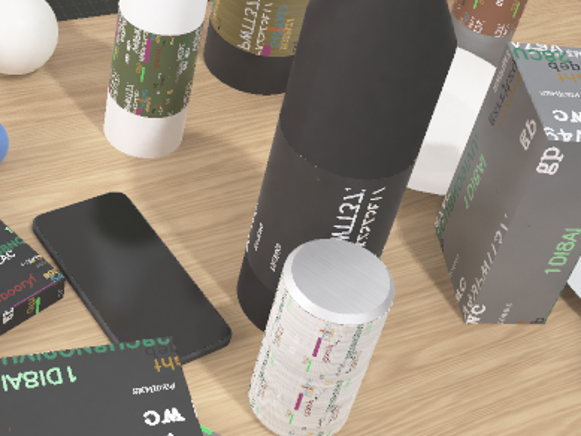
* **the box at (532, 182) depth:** 76.1 cm
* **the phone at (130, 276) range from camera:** 81.5 cm
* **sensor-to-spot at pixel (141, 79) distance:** 86.0 cm
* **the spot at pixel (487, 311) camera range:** 84.9 cm
